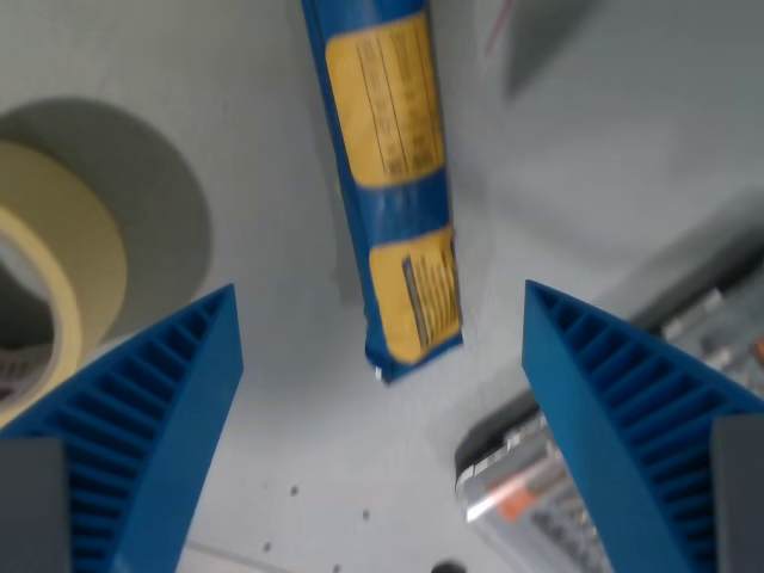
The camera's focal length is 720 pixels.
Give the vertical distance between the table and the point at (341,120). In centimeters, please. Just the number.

2.5

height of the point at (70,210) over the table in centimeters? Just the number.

2.3

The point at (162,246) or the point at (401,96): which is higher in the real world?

point at (401,96)

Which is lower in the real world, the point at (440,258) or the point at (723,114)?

point at (723,114)

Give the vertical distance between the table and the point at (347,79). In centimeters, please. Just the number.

2.9

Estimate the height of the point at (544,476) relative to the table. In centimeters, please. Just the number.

1.9

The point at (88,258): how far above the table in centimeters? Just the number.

3.1

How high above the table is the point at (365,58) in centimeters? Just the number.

3.1

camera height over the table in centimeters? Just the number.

26.9

